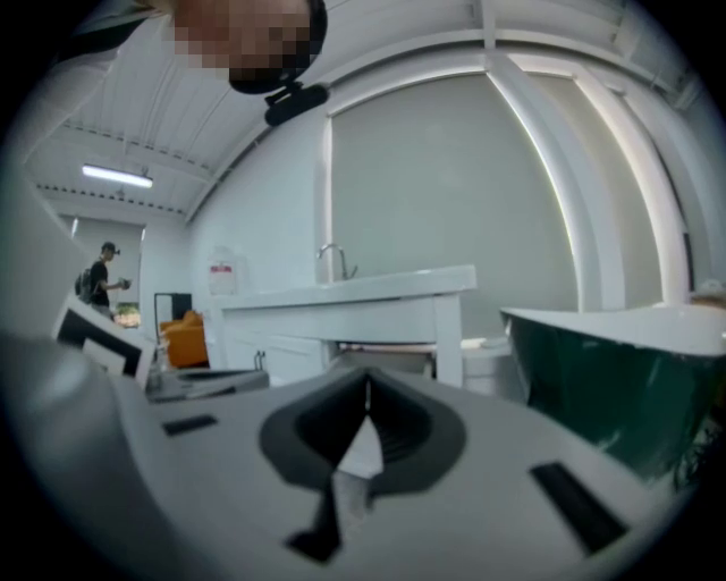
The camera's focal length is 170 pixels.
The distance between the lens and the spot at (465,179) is 83cm.
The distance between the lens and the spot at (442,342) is 31cm.
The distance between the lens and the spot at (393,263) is 101cm.
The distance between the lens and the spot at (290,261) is 112cm.
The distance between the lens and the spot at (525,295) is 71cm.
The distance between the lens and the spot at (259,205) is 135cm.
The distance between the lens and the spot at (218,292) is 129cm.
